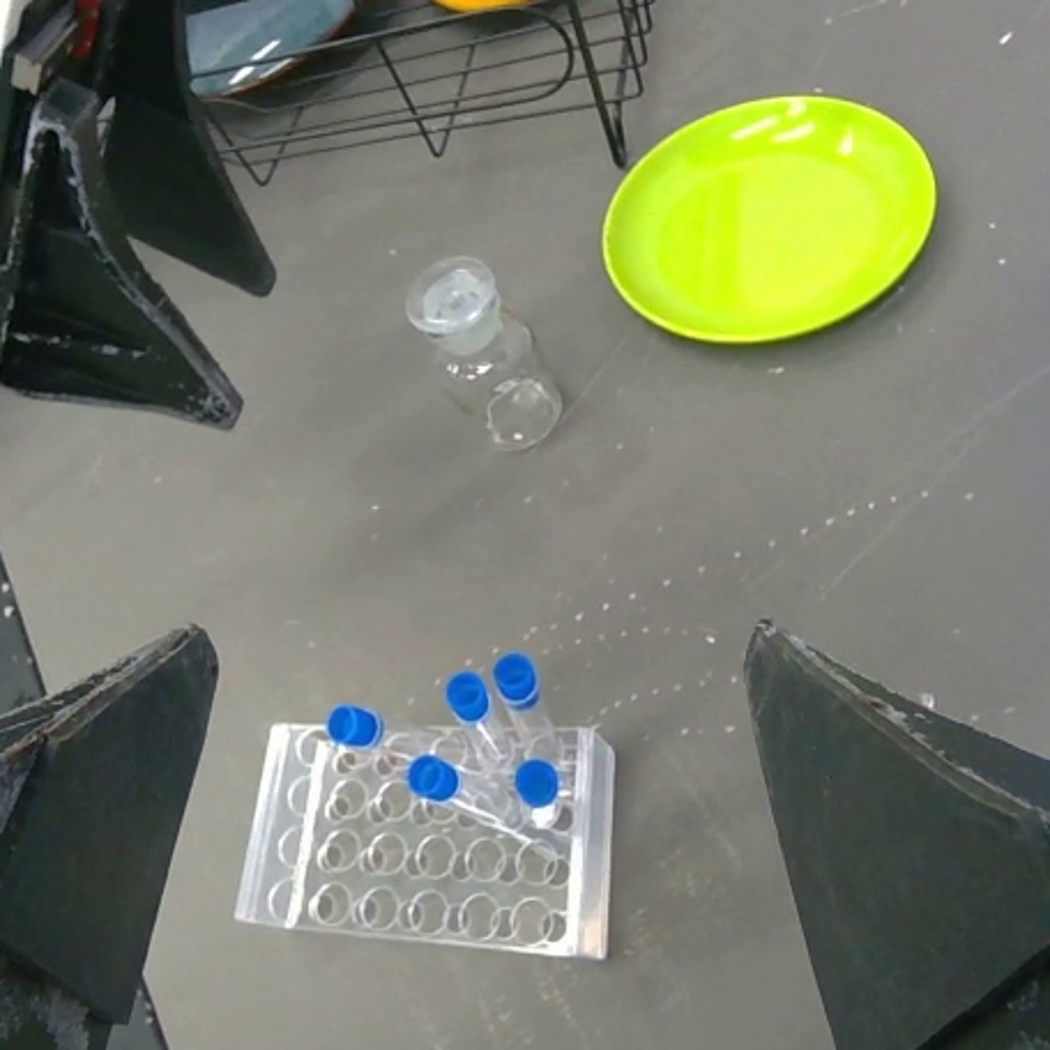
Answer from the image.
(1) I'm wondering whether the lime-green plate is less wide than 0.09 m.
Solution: no
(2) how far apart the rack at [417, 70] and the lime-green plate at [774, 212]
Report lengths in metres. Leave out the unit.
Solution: 0.281
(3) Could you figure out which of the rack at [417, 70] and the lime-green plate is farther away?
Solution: rack
